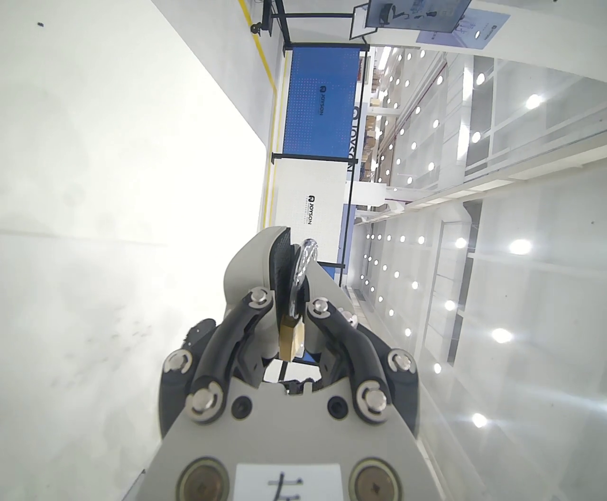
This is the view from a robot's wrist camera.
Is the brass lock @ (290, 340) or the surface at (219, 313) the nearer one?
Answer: brass lock @ (290, 340)
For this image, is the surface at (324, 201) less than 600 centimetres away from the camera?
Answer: Yes
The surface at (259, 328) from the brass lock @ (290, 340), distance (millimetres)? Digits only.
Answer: 33
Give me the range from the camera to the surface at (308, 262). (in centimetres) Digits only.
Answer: 12.1
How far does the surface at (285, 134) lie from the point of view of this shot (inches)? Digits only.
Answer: 119.5
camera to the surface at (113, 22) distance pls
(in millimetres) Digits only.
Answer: 170
